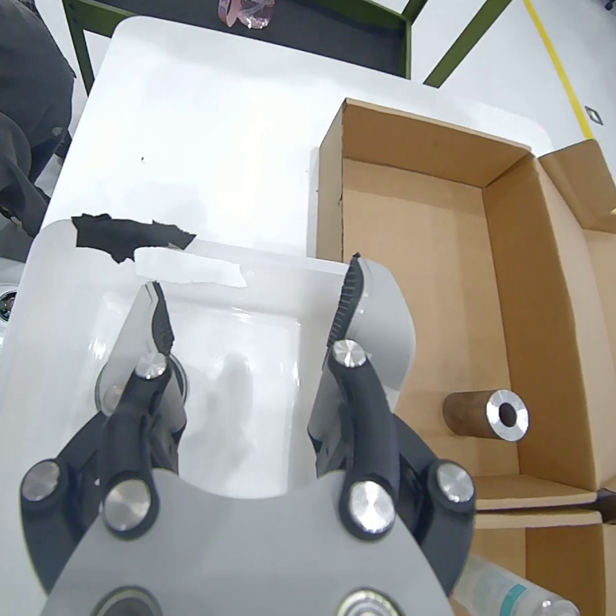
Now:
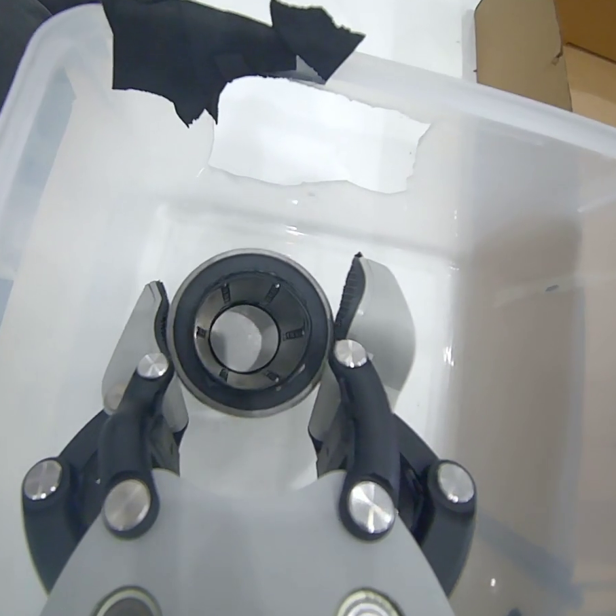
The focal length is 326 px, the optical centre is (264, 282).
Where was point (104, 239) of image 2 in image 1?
[67, 318]
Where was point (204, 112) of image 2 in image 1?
[127, 258]
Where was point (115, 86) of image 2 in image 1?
[77, 246]
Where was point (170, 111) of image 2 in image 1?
[108, 256]
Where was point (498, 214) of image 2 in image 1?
[304, 296]
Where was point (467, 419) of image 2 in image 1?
[304, 419]
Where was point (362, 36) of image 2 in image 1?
[195, 235]
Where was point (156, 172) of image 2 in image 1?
[102, 276]
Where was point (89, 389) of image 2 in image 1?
[56, 418]
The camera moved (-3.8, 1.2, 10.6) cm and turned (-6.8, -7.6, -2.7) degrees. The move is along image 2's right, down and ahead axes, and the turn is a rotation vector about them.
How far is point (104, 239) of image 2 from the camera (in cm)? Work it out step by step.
Match in image 1: (67, 318)
Lens distortion: small
Without the rotation = (67, 318) rotated by (6.8, 7.6, 2.7) degrees = (122, 270)
Disparity in y = 270 - 239 = 31 px
Pixels from centre = 270 - 282 = -12 px
Depth = (focal length · move down - pixels from centre · move ahead) / disparity = (326 · 1.2 - (-12) · 10.6) / 31 = (391.2 - (-127.2)) / 31 = 518.4 / 31 = 16.7 cm
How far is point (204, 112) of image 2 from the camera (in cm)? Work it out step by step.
Match in image 1: (127, 258)
Lens distortion: small
Without the rotation = (127, 258) rotated by (6.8, 7.6, 2.7) degrees = (176, 215)
Disparity in y = 215 - 112 = 103 px
Pixels from centre = 215 - 282 = -67 px
Depth = (focal length · move down - pixels from centre · move ahead) / disparity = (326 · 1.2 - (-67) · 10.6) / 103 = (391.2 - (-710.2)) / 103 = 1101.4 / 103 = 10.7 cm
